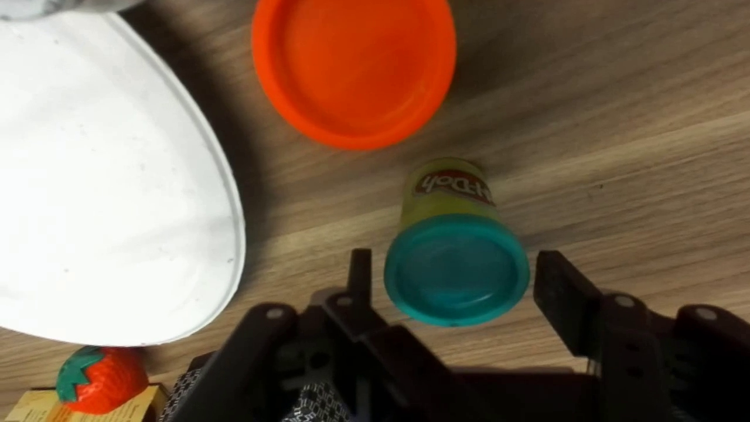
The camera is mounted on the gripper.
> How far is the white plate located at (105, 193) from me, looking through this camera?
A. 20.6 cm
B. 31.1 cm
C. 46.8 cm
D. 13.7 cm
A
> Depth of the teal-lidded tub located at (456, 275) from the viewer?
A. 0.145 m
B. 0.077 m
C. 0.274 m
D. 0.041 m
A
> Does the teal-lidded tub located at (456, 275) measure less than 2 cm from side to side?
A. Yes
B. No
B
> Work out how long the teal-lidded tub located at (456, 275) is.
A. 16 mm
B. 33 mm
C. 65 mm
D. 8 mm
C
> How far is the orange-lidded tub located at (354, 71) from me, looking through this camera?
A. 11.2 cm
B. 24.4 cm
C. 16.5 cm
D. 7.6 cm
A
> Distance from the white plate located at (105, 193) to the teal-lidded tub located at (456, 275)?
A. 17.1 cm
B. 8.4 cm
A
